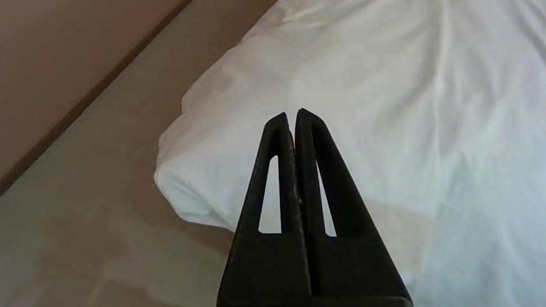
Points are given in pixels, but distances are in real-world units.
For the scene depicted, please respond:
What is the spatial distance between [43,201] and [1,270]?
0.698ft

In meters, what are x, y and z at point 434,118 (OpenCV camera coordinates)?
(0.266, -0.058, 0.597)

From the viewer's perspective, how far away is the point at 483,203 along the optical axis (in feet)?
1.78

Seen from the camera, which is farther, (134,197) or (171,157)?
(134,197)

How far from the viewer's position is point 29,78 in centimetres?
102.5

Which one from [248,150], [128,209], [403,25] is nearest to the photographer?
[248,150]

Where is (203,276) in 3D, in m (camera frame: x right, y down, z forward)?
(-0.193, 0.341, 1.006)

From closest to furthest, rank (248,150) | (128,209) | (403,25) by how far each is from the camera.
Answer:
(248,150), (403,25), (128,209)

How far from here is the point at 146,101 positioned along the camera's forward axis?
1.39 metres

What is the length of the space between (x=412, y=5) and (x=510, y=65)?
11.20 inches

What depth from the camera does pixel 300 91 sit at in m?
0.57

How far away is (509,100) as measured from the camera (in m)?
0.66

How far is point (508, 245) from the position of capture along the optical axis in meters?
0.53

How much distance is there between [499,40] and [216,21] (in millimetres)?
1351

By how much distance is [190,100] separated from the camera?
74.9cm

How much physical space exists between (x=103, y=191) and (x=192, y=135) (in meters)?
0.71

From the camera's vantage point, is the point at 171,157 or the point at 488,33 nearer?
the point at 171,157

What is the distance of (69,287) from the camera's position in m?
0.93

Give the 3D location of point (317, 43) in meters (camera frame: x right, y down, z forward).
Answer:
(0.088, -0.216, 0.698)

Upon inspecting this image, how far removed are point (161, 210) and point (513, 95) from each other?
947mm

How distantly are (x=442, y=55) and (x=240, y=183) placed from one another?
0.51 m

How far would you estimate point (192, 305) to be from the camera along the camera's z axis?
95.6cm

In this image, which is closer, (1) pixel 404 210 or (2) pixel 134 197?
(1) pixel 404 210
